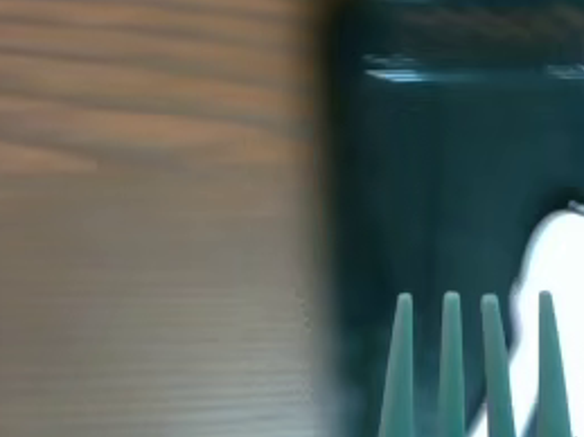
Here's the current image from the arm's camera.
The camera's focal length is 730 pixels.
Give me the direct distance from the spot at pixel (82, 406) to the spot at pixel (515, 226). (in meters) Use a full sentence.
The direct distance between the spot at pixel (82, 406) and the spot at pixel (515, 226) works out to 0.175 m.
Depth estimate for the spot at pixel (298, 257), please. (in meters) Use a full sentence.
Relative to the camera, the spot at pixel (298, 257) sits at a depth of 0.285 m.
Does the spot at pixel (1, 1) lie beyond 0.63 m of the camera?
No
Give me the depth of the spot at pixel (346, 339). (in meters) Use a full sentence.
Relative to the camera, the spot at pixel (346, 339) sits at a depth of 0.285 m.
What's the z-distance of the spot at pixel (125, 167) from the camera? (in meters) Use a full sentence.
The camera sees the spot at pixel (125, 167) at a depth of 0.287 m.
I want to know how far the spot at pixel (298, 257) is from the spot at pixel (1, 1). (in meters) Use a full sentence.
The spot at pixel (1, 1) lies at a distance from the spot at pixel (298, 257) of about 0.137 m.
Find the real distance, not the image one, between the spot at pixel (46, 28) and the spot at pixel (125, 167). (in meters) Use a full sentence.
The straight-line distance between the spot at pixel (46, 28) and the spot at pixel (125, 167) is 0.055 m.
